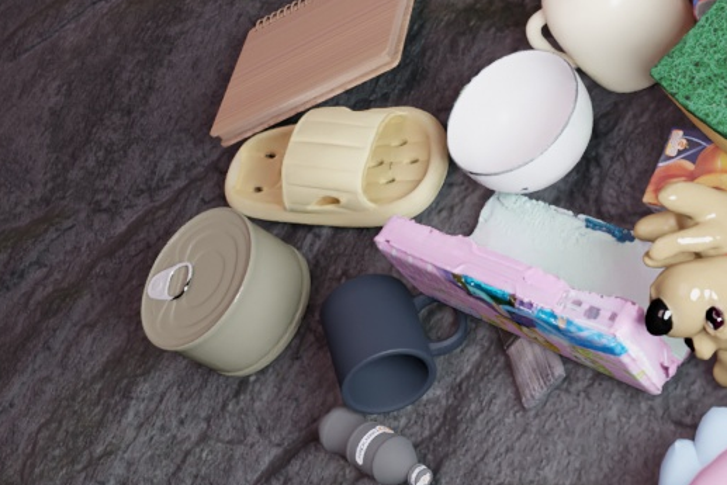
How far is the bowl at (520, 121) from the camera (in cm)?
98.3
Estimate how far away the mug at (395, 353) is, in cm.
96.6
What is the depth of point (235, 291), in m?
1.06
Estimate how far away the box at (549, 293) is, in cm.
88.9
